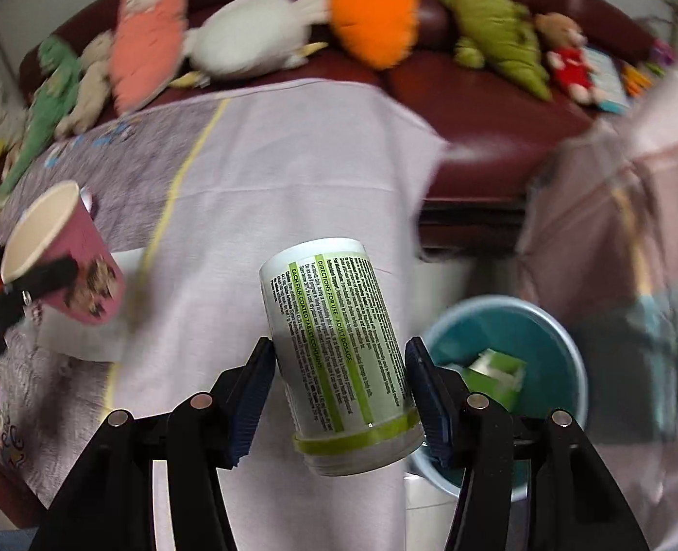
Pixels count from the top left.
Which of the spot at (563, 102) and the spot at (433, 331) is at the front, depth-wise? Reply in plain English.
The spot at (433, 331) is the nearer one.
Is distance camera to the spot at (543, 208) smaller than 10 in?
No.
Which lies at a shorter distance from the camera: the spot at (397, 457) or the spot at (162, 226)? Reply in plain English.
The spot at (397, 457) is closest.
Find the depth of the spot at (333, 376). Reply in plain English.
Its depth is about 3.7 in.
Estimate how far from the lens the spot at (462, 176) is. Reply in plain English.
That's 18.6 in.
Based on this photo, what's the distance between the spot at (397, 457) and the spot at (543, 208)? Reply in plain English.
Straight line: 17.9 in.
